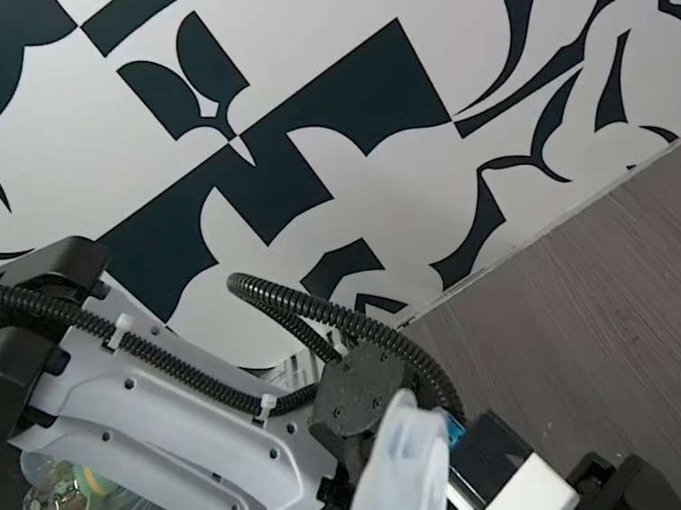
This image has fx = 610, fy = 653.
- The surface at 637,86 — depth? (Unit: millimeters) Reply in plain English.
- The distance from the camera to the surface at 637,86 is 714 millimetres.
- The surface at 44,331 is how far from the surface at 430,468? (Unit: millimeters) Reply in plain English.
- Taking depth into account, the surface at 430,468 and the surface at 44,331 are 306 millimetres apart.
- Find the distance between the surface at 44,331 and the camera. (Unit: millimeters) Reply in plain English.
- The camera depth at the surface at 44,331 is 349 millimetres.
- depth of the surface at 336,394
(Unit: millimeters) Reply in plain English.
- The camera sees the surface at 336,394 at a depth of 339 millimetres.
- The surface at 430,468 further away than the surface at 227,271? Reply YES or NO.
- NO
